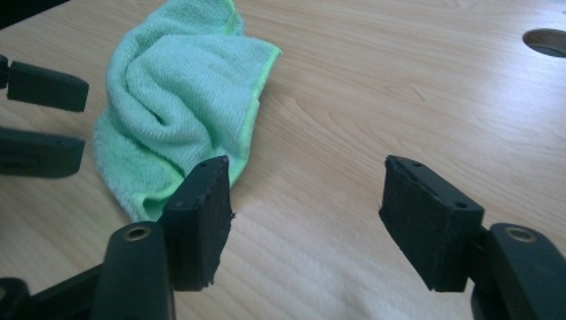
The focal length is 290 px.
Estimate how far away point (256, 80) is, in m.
0.207
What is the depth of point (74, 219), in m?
0.178
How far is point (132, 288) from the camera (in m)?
0.051
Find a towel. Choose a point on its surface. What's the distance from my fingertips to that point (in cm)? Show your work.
Where the fingertips would meet: pixel (305, 182), depth ≈ 11.2 cm
Towel: pixel (190, 70), depth ≈ 17.6 cm
Ahead = object depth - fingertip depth = 17.6 - 11.2 = 6.4 cm
Right of the fingertips ≈ -6.5 cm
Down from the fingertips ≈ -6.4 cm
Straight-line distance = √(ahead² + right² + down²) = √(6.4² + (-6.5)² + (-6.4)²) = 11.1 cm
